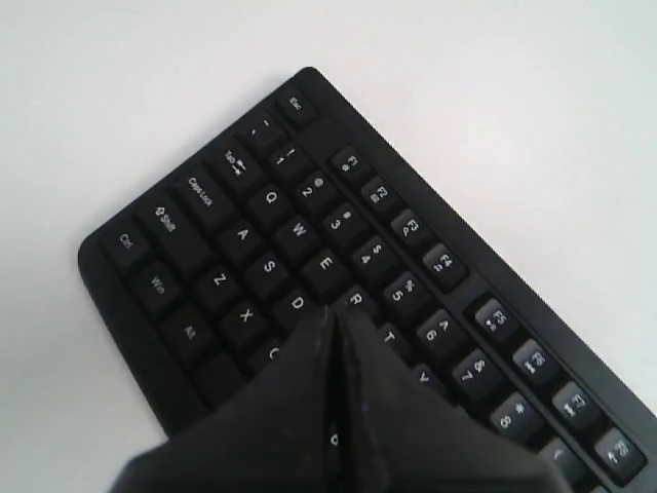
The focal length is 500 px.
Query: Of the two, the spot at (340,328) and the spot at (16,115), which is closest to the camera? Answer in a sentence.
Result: Checking the spot at (340,328) against the spot at (16,115), the one with less depth is the spot at (340,328).
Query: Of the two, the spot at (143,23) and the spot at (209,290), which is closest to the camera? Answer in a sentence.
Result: Checking the spot at (143,23) against the spot at (209,290), the one with less depth is the spot at (209,290).
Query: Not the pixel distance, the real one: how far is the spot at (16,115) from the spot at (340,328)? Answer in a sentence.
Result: The direct distance between the spot at (16,115) and the spot at (340,328) works out to 23.5 cm.
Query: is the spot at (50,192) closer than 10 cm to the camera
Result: no
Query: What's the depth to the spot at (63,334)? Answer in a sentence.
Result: From where the picture was taken, the spot at (63,334) is about 22.3 cm away.
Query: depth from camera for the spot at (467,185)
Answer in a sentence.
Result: The distance from the camera to the spot at (467,185) is 23.0 cm.
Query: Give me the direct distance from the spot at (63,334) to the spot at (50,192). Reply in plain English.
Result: Straight-line distance, the spot at (63,334) to the spot at (50,192): 6.8 cm.
